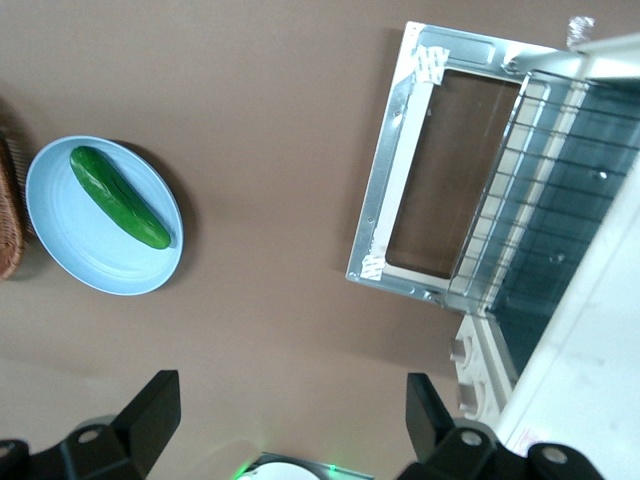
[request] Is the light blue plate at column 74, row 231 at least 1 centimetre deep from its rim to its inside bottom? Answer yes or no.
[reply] Yes.
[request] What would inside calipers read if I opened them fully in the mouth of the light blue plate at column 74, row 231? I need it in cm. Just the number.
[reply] 21
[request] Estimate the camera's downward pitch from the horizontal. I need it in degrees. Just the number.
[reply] 65
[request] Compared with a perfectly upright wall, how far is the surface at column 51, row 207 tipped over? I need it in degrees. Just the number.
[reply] 64
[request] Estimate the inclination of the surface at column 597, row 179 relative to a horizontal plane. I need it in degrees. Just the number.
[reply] 4
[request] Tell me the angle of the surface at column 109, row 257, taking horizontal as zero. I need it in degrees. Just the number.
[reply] 3
